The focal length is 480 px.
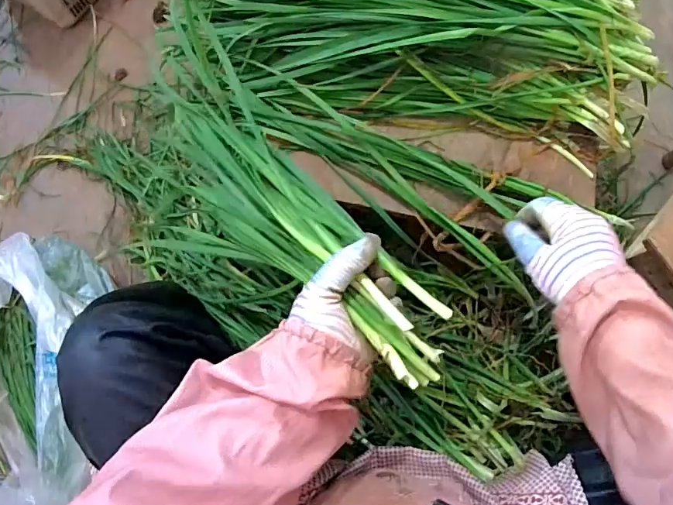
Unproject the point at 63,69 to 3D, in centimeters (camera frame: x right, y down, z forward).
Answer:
(-67.6, -42.0, 95.3)

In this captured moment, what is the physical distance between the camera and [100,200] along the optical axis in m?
0.85

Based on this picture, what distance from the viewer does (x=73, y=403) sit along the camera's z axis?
33.1 cm

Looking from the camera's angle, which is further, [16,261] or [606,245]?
[16,261]

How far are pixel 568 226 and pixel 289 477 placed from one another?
0.934 ft

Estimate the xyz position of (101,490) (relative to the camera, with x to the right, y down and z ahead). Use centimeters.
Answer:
(-15.5, 15.2, 25.1)

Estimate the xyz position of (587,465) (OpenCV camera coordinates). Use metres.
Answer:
(0.227, 0.205, 0.369)

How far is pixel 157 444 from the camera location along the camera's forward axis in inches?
11.55

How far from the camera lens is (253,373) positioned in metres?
0.33

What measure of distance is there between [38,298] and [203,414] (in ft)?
1.71

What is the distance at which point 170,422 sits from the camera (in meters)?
0.31

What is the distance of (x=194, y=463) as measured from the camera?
285mm

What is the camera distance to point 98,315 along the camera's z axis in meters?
0.37

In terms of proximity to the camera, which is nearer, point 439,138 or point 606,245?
point 606,245

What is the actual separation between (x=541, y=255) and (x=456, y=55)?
213 mm

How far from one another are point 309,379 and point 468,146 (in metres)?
0.28

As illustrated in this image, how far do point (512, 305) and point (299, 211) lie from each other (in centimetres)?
29.7

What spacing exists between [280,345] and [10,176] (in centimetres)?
92.8

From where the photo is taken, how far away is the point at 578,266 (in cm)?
33.9

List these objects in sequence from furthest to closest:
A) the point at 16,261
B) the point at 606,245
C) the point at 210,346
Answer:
1. the point at 16,261
2. the point at 210,346
3. the point at 606,245

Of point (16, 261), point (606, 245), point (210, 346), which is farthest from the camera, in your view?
point (16, 261)

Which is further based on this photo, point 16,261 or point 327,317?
point 16,261

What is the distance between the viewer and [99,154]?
2.875ft
